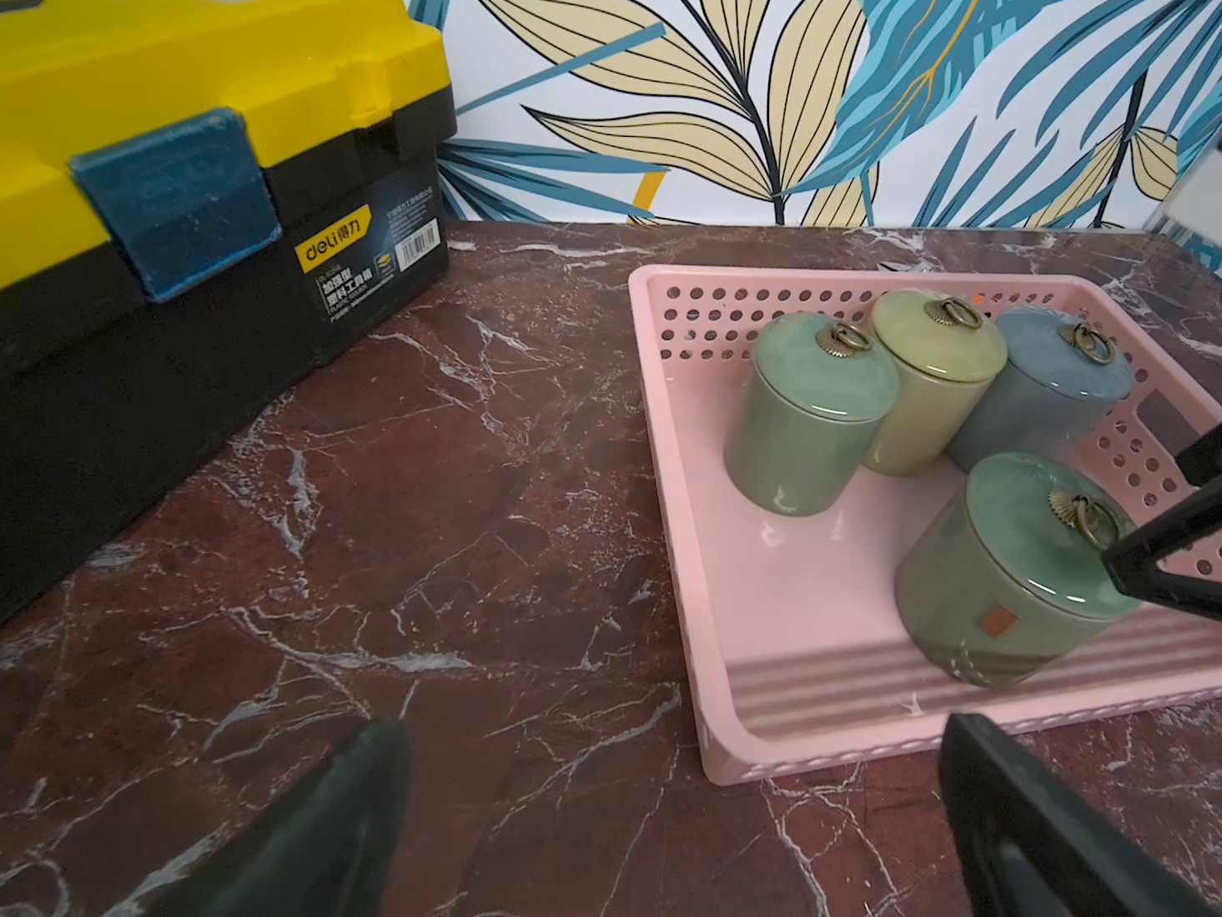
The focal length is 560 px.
Query: Taking error as where the robot ended minus where it should be, in image x increasing rightward: if it should be at the blue canister seen at (1066,379) but ended at the olive-green tea canister seen at (821,383), is the error negative or positive?
Result: negative
Query: Listing them left to right as the camera sees them, which should I name first, the olive-green tea canister seen at (821,383) or the blue canister seen at (1066,379)?
Result: the olive-green tea canister
